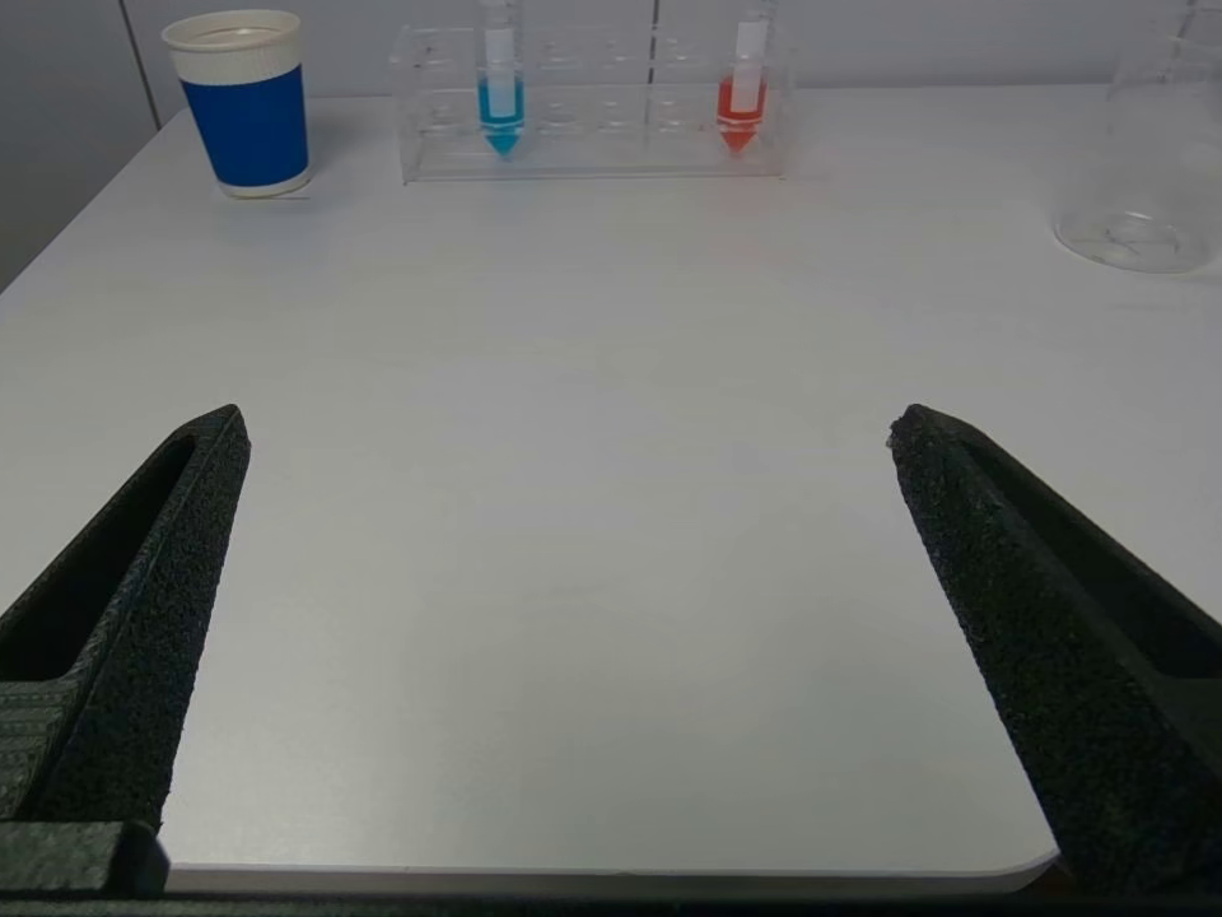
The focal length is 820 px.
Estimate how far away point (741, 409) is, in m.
0.336
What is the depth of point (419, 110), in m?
0.509
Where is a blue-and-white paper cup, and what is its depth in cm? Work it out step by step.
Position in the image: (234, 49)
Opposite edges: (191, 108), (303, 100)
Apparent size = sqrt((303 - 191)**2 + (108 - 100)**2) = 112 px
Actual size ~ 6.4 cm
Distance from the camera = focal length * actual size / apparent size = 820 * 6.4 / 112 = 46.9 cm
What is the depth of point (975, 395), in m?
0.340
